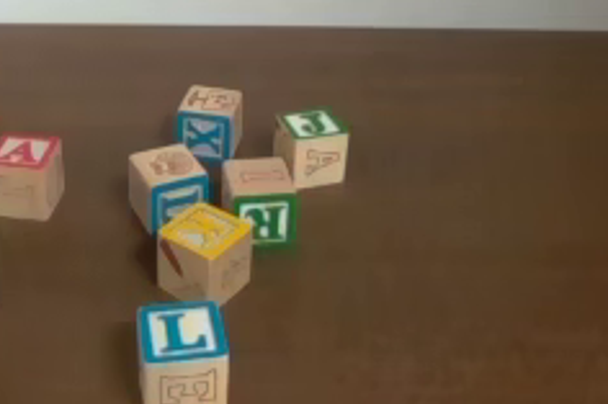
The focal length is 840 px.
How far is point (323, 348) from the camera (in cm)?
34.1
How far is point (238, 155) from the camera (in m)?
0.473
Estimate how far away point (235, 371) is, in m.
0.329
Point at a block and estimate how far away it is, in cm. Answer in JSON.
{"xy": [184, 330], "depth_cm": 30.5}
